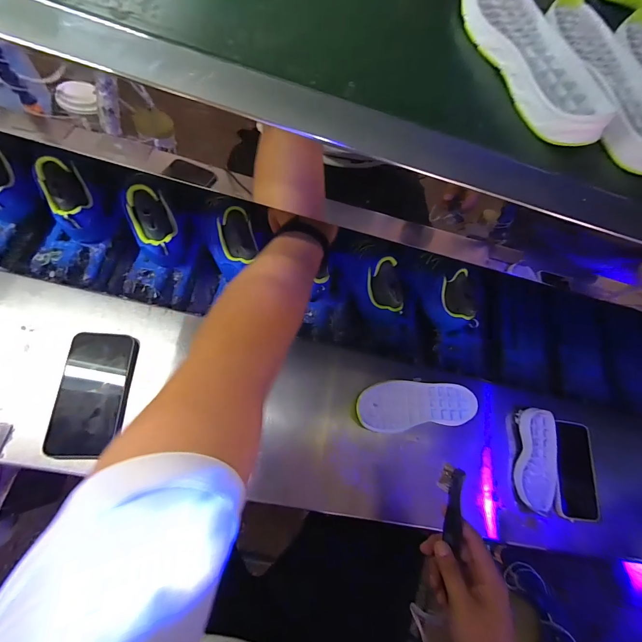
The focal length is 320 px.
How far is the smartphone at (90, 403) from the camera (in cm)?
43.8
